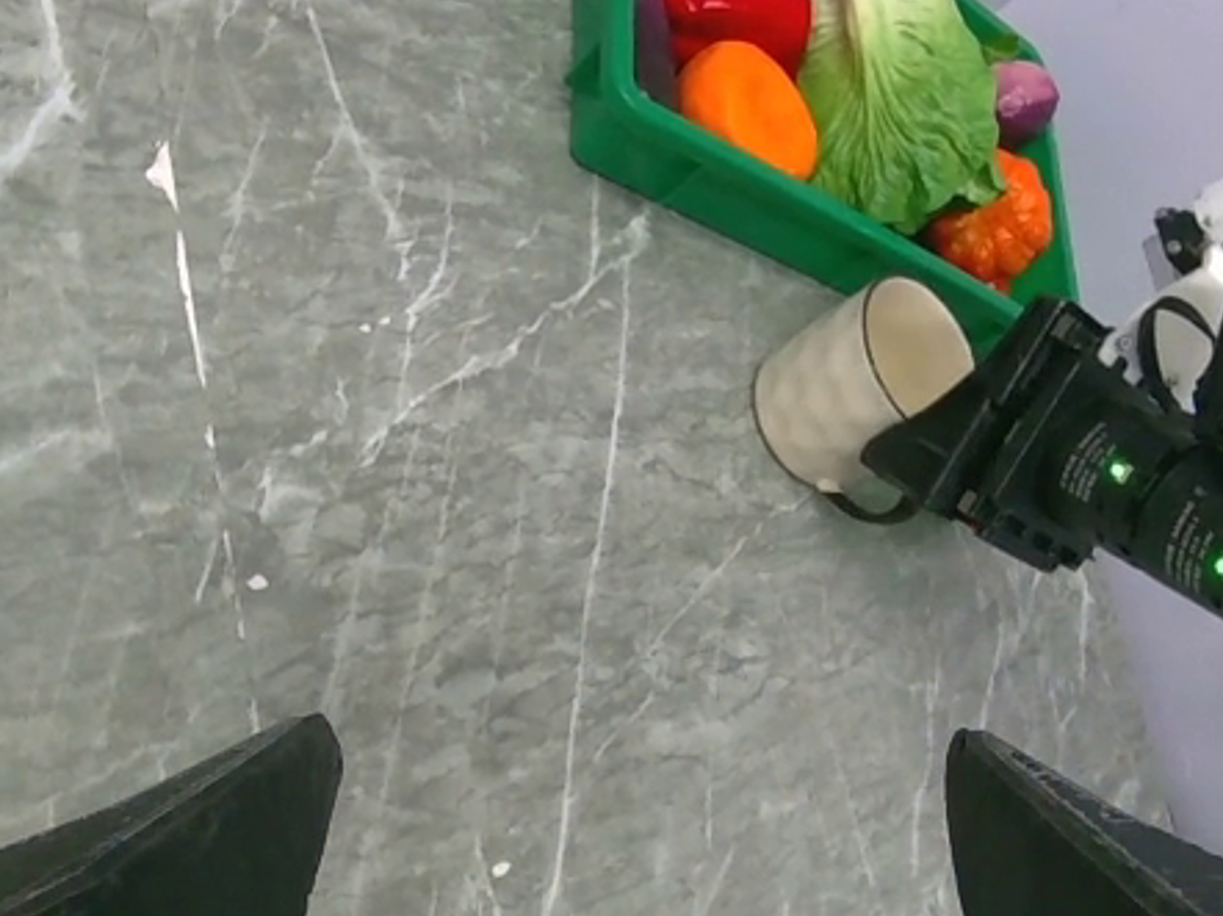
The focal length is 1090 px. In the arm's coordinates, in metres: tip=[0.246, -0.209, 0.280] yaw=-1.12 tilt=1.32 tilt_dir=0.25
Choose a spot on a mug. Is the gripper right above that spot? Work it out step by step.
Mug: pixel (884, 355)
Spot straight below the gripper: (137, 902)
Gap right in the image: about 0.263 m
Gap up in the image: about 0.272 m
Image right, in the arm's axes = (cos(yaw), sin(yaw)) = (cos(-1.12), sin(-1.12)) = (0.436, -0.900)
Image up, in the arm's axes = (-sin(yaw), cos(yaw)) = (0.900, 0.436)
Move = gap right * image right + gap up * image up = 0.263 * (0.436, -0.900) + 0.272 * (0.900, 0.436) = (0.359, -0.118) m
New position = tip + move = (0.246, -0.209) + (0.359, -0.118) = (0.605, -0.327) m
Length of the move = sqrt(0.359^2 + (-0.118)^2) = 0.378 m
Lined up (within 0.02 m)? 0.378 >= 0.02, so no
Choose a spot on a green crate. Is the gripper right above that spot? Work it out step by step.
Green crate: pixel (632, 139)
Spot straight below the gripper: (137, 902)
Gap right in the image: about 0.142 m
Gap up in the image: about 0.365 m
Image right, in the arm's axes = (cos(yaw), sin(yaw)) = (cos(-1.12), sin(-1.12)) = (0.436, -0.900)
Image up, in the arm's axes = (-sin(yaw), cos(yaw)) = (0.900, 0.436)
Move = gap right * image right + gap up * image up = 0.142 * (0.436, -0.900) + 0.365 * (0.900, 0.436) = (0.390, 0.031) m
New position = tip + move = (0.246, -0.209) + (0.390, 0.031) = (0.636, -0.178) m
Length of the move = sqrt(0.390^2 + 0.031^2) = 0.391 m
Lined up (within 0.02 m)? 0.391 >= 0.02, so no
